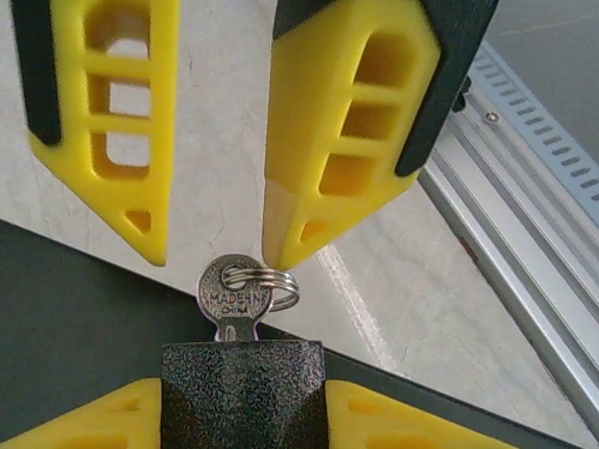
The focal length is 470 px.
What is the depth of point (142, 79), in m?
0.081
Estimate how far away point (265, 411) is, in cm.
8.0
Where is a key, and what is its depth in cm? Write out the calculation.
Location: (238, 307)
Edges: (197, 298), (271, 298)
Apparent size = 271 - 197 = 74 px
Physical size ≈ 1.6 cm
Distance from the camera = focal length × physical size / apparent size = 470 × 1.6 / 74 = 10.2 cm
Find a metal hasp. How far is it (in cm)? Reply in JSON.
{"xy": [245, 445], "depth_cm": 7.8}
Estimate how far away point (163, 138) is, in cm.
8.6
